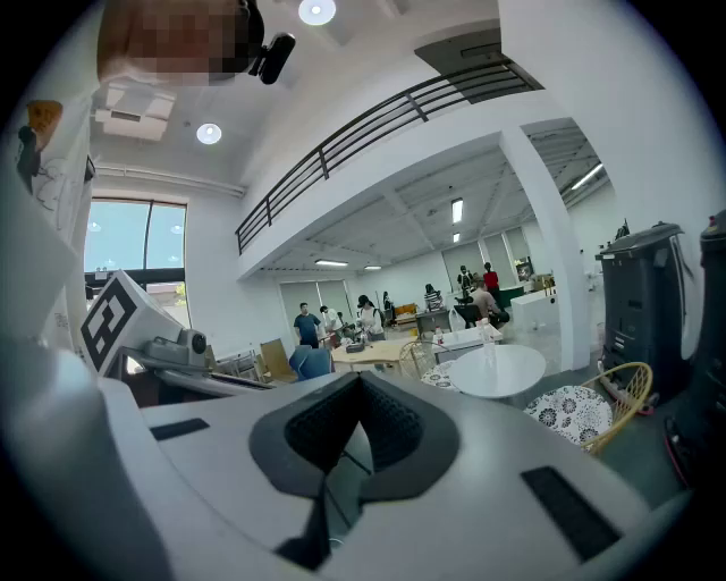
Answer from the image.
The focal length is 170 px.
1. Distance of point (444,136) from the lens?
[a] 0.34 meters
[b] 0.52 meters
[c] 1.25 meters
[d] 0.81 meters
[c] 1.25 meters
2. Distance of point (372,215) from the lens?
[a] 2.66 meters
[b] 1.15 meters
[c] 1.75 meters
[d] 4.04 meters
[a] 2.66 meters
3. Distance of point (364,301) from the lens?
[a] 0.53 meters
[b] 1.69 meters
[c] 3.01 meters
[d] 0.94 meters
[c] 3.01 meters
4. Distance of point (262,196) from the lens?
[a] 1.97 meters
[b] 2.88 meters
[b] 2.88 meters
